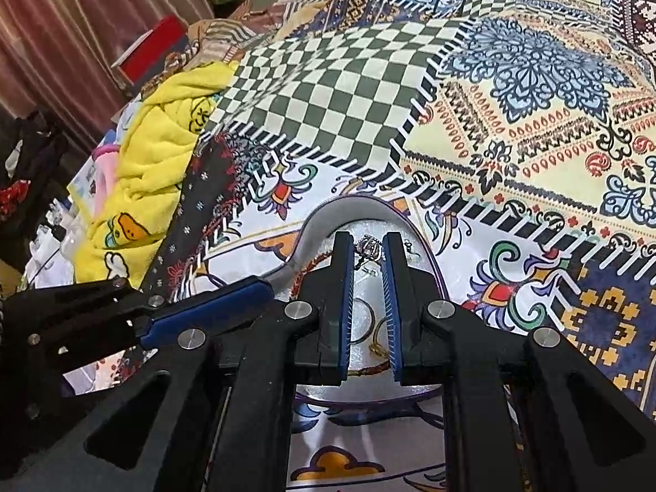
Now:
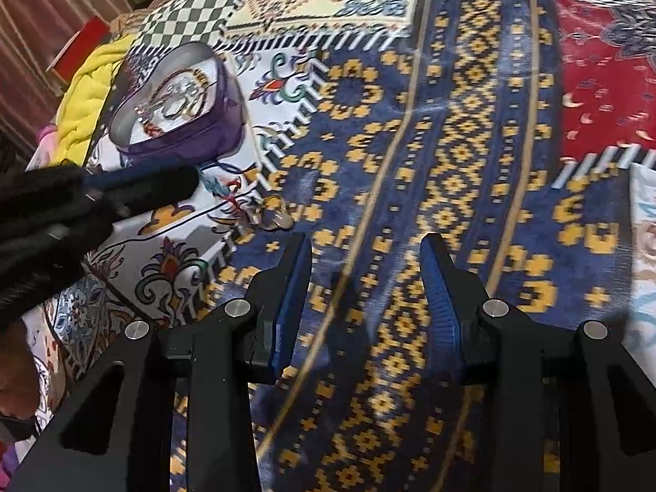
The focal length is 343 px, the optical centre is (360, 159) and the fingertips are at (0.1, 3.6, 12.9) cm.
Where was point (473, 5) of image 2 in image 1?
out of view
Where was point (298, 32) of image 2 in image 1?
[546, 222]
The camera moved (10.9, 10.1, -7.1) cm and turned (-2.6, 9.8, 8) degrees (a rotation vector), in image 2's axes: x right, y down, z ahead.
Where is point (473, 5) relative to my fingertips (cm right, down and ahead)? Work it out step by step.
Same point in image 1: out of view, so can't triangulate
Depth by eye ~ 19.5 cm
Right of the camera ~ 7.2 cm
Down from the camera ~ -9.9 cm
Offset = (right, down, depth) - fingertips = (7.2, -9.9, 19.5) - (0.1, 3.6, 12.9) = (7.1, -13.5, 6.6) cm
Between the fingers? no
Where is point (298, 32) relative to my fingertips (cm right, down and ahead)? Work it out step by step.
Same point in image 1: (546, 222)
Lens distortion: too large to triangulate
Depth by eye ~ 22.7 cm
Right of the camera ~ -4.4 cm
Down from the camera ~ -8.9 cm
Offset = (right, down, depth) - fingertips = (-4.4, -8.9, 22.7) - (0.1, 3.6, 12.9) = (-4.5, -12.5, 9.8) cm
Between the fingers? no
